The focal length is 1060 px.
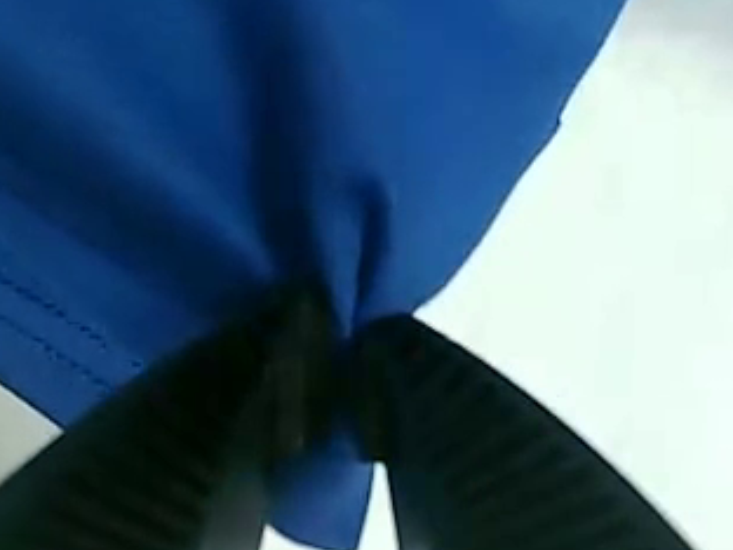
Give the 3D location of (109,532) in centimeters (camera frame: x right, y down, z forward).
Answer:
(-2.2, 2.2, 9.3)

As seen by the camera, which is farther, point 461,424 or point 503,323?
point 503,323

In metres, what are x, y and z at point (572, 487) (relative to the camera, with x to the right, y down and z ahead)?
(0.019, 0.019, 0.098)

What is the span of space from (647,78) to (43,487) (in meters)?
0.128

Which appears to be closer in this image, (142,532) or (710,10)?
(142,532)

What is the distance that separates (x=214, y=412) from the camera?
111 mm

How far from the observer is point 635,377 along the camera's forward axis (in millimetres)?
202

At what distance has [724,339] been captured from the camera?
0.200 metres

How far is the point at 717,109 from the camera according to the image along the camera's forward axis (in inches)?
7.30

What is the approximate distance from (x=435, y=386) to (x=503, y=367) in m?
0.087

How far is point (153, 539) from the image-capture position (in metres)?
0.093

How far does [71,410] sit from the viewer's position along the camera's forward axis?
0.189 m

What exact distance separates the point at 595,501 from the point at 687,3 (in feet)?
0.370

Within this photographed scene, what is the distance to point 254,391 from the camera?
4.54 inches

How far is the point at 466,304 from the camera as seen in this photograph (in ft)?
0.645

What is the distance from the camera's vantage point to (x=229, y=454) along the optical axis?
0.105 m

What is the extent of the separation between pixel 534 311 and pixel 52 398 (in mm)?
87

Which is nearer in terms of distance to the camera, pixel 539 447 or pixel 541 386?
pixel 539 447

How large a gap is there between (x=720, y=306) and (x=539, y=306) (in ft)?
0.112

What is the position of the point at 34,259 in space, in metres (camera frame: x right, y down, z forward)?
(-0.055, -0.003, 0.177)

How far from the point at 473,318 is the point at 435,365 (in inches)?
3.10
